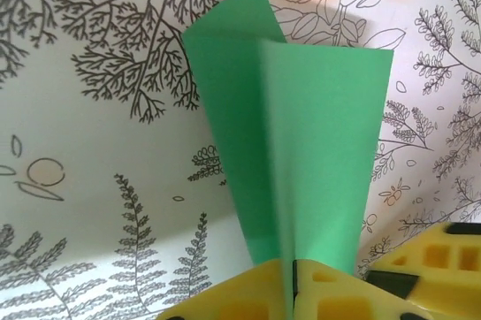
Where does the green paper at [324, 91] sit laterally compared with the fingertips, in cm? Just the number. Positive means left.
-1.0
In the approach direction, what's the distance between the fingertips and the green paper at [324, 91], in cm? Just the number.
3.1
